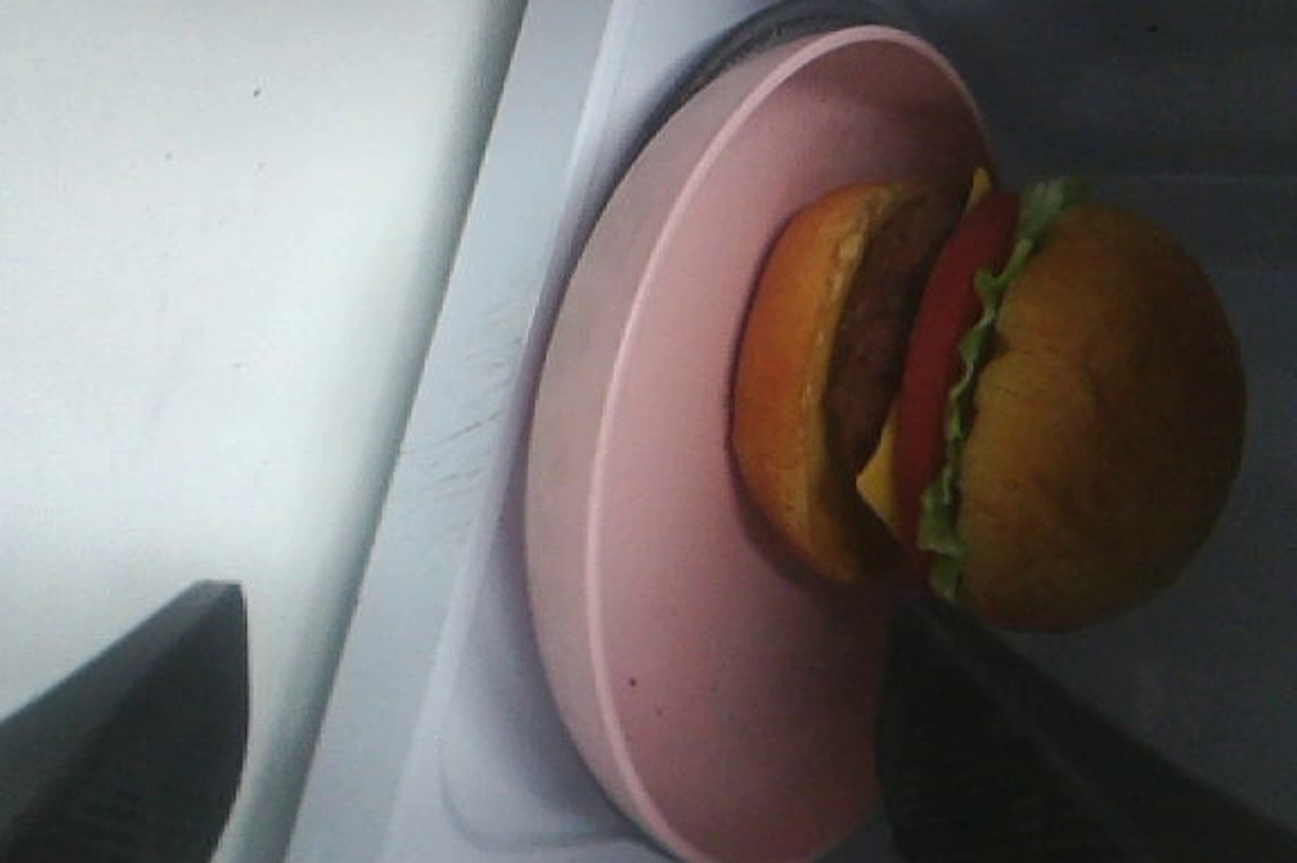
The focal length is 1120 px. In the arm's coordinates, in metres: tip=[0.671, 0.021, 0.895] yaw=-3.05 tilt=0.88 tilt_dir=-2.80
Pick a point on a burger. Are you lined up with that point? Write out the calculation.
Burger: at (1005, 407)
Going straight down, the gripper lands at: (19, 470)
Offset right in the picture ≈ 0.156 m
Offset up in the picture ≈ 0.004 m
Picture right, in the arm's axes = (cos(yaw), sin(yaw)) = (cos(-3.05), sin(-3.05)) = (-0.996, -0.091)
Picture up, in the arm's axes = (-sin(yaw), cos(yaw)) = (0.091, -0.996)
Move = offset right · picture right + offset up · picture up = 0.156 · (-0.996, -0.091) + 0.004 · (0.091, -0.996) = (-0.155, -0.018) m
Target = tip + move = (0.671, 0.021) + (-0.155, -0.018) = (0.516, 0.003) m
Length of the move = √((-0.155)² + (-0.018)²) = 0.156 m
Lined up (within 0.02 m)? 0.156 ≥ 0.02, so no
